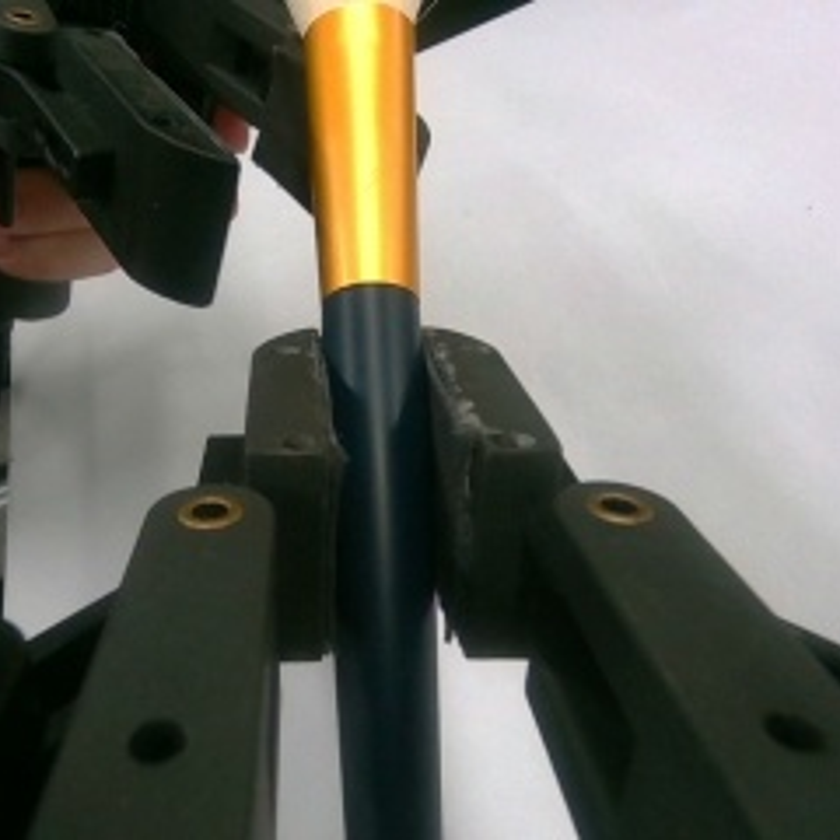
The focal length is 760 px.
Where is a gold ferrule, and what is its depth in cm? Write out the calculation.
Pixel: (358, 40)
Edges: (313, 151), (415, 147)
Size in the image = √((415 − 313)² + (151 − 147)²) = 102 px
Real size ≈ 1.3 cm
Depth = focal length × real size ÷ size in the image = 760 × 1.3 ÷ 102 = 9.7 cm
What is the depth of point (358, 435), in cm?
8.6
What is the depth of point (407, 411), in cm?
8.7
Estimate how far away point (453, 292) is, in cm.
30.4
